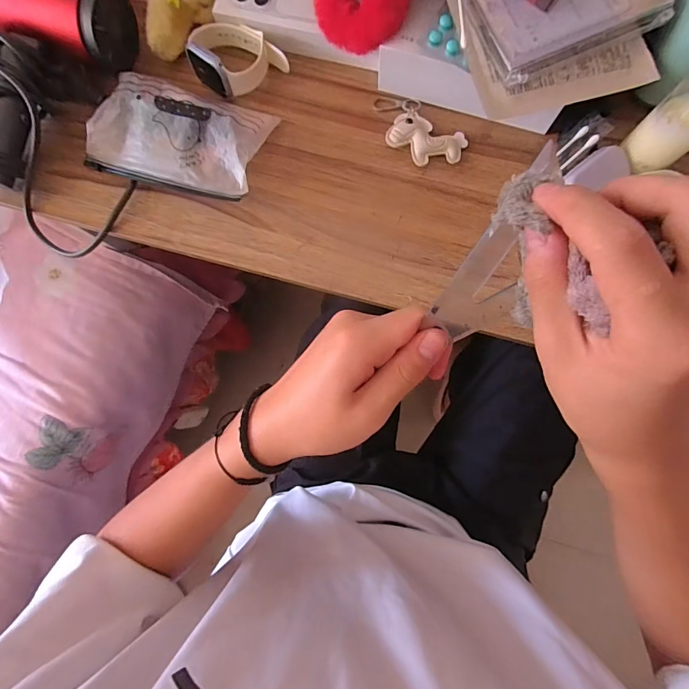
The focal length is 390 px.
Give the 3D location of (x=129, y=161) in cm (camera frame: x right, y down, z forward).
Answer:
(-20.3, -17.3, 37.3)

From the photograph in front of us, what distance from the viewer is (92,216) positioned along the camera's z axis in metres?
0.389

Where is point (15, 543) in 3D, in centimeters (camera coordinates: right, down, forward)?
(-46.2, 28.0, 55.5)

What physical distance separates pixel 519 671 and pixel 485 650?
0.068 ft

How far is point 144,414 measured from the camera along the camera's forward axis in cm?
66.3

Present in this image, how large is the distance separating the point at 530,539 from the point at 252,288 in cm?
89.5

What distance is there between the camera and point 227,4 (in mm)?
373

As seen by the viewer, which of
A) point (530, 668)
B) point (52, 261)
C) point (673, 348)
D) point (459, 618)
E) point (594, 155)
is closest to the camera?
point (673, 348)

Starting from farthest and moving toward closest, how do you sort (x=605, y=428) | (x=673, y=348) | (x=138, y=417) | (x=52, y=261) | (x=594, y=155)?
(x=138, y=417) > (x=52, y=261) > (x=594, y=155) > (x=605, y=428) > (x=673, y=348)

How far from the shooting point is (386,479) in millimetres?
515

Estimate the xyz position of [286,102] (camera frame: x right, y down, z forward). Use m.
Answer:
(-0.057, -0.236, 0.384)

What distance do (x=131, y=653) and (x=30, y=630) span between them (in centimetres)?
6.1

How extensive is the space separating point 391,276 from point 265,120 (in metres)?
0.189

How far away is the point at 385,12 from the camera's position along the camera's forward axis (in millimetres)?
319

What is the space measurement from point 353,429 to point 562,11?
349mm

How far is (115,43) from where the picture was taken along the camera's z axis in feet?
1.234

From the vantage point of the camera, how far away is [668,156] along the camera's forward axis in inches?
12.47

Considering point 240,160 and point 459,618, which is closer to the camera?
point 459,618

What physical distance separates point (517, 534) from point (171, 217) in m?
0.521

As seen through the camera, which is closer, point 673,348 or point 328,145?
point 673,348

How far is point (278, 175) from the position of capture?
1.236 feet

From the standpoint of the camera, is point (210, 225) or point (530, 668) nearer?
point (530, 668)

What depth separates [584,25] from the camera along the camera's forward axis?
0.299 m
